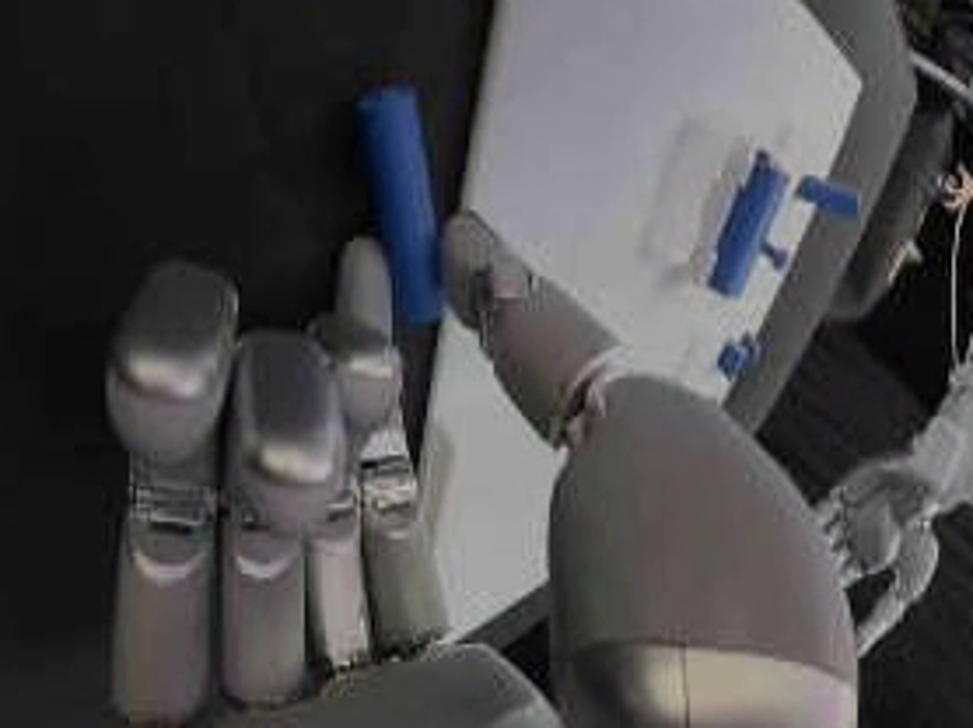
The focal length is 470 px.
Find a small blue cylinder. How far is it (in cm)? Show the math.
Position in the image: (397, 204)
Endpoints: (373, 214), (435, 203)
Span in the image = √((435 - 373)² + (214 - 203)²) = 63 px
Real span ≈ 1.6 cm
Depth = focal length × real span / span in the image = 470 × 1.6 / 63 = 11.9 cm
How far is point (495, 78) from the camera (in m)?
0.121
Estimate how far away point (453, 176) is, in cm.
13.8
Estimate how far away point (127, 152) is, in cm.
8.4
